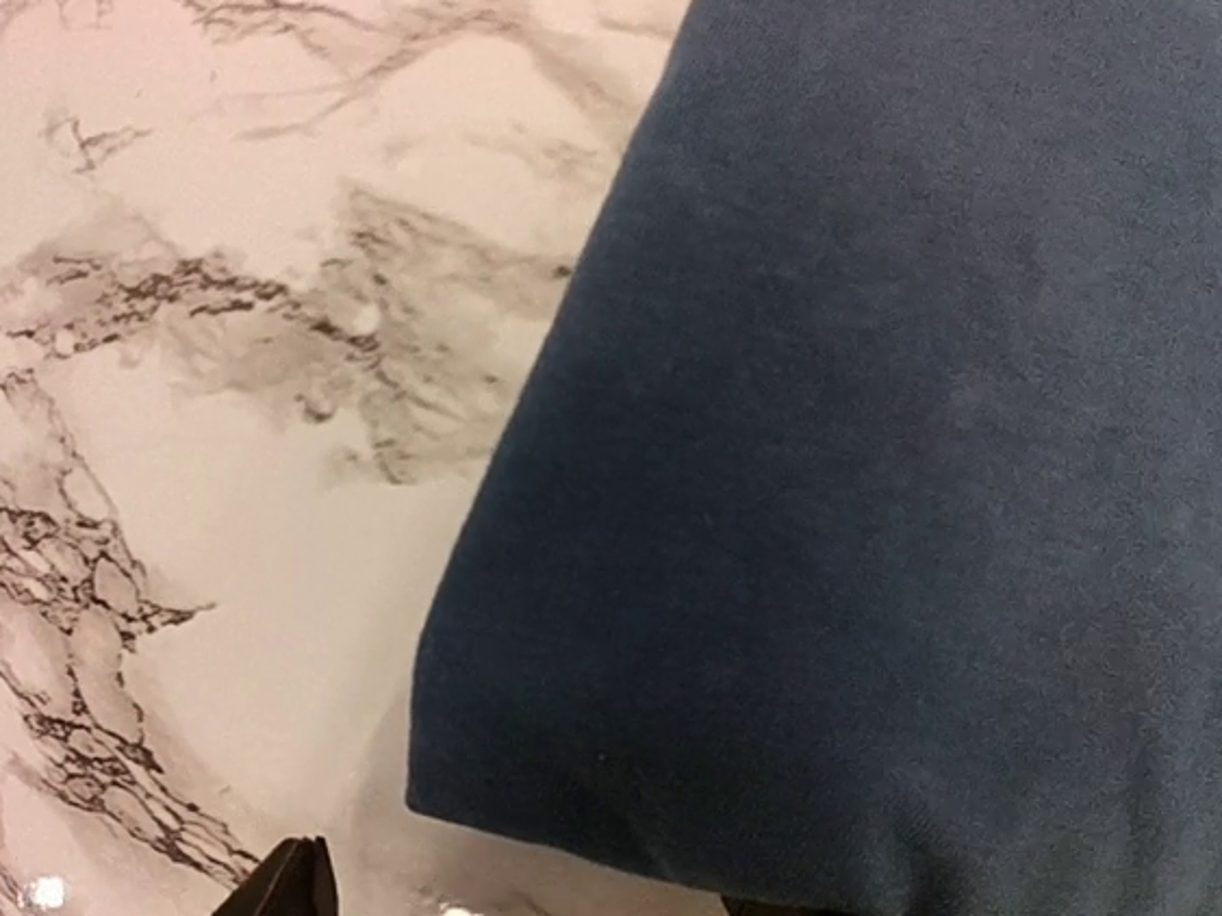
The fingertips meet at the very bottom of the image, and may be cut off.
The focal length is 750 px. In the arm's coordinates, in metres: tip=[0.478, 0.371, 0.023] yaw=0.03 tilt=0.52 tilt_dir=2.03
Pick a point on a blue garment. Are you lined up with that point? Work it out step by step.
Blue garment: pixel (832, 606)
Spot straight below the gripper: (541, 847)
Offset right in the picture ≈ 0.037 m
Offset up in the picture ≈ 0.039 m
Picture right, in the arm's axes = (cos(yaw), sin(yaw)) = (cos(0.03), sin(0.03)) = (1.000, 0.030)
Picture up, in the arm's axes = (-sin(yaw), cos(yaw)) = (-0.030, 1.000)
Move = offset right × picture right + offset up × picture up = 0.037 × (1.000, 0.030) + 0.039 × (-0.030, 1.000) = (0.036, 0.040) m
Target = tip + move = (0.478, 0.371) + (0.036, 0.040) = (0.514, 0.411) m
Length of the move = √(0.036² + 0.040²) = 0.054 m
Lined up (within 0.02 m)? 0.054 ≥ 0.02, so no
